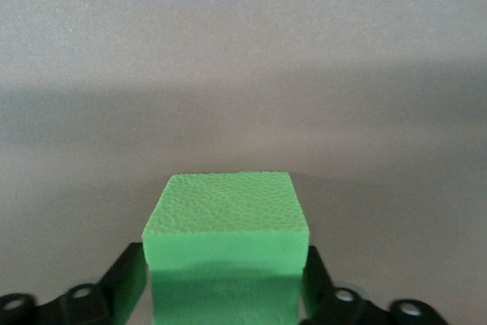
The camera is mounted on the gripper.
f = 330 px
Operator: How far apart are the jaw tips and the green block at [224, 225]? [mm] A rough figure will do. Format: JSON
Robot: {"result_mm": 51}
